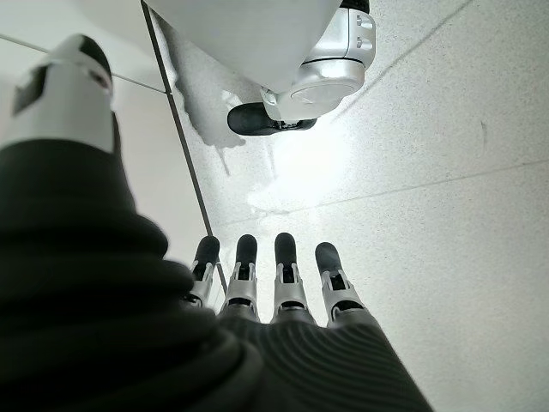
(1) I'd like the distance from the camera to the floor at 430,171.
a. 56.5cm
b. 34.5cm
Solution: a. 56.5cm
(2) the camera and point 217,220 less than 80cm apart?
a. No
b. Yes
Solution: b. Yes
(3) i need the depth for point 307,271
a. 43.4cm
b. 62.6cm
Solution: b. 62.6cm
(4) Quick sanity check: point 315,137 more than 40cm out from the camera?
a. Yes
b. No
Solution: a. Yes
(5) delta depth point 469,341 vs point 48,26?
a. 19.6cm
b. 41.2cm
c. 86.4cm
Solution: b. 41.2cm
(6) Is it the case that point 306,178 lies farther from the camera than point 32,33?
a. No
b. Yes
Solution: b. Yes
